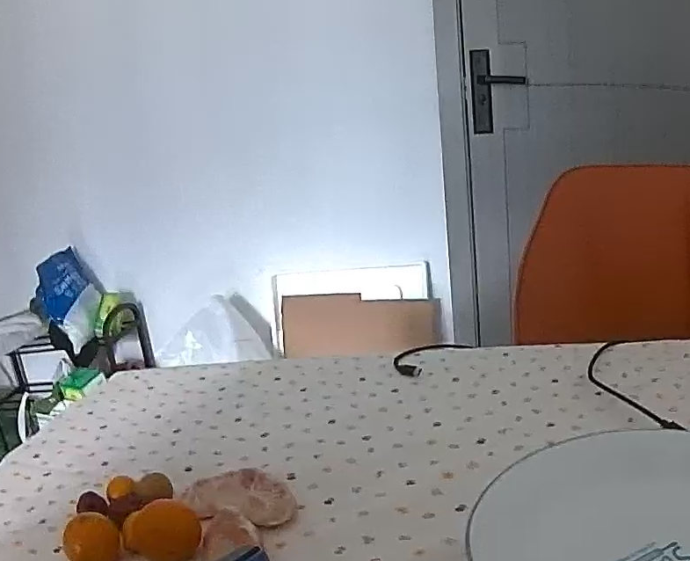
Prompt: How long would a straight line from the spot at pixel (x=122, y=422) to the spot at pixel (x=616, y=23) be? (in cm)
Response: Around 159.0 cm, point to point.

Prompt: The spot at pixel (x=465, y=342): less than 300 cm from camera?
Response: yes

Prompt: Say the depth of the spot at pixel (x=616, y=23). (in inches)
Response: Close to 62.3 in.

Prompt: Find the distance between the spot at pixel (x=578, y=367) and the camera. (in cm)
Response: Around 56.6 cm.

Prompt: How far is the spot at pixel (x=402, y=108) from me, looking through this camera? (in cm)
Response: Roughly 178.5 cm from the viewpoint.

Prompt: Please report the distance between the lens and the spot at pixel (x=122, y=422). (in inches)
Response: It's roughly 23.4 in from the lens.

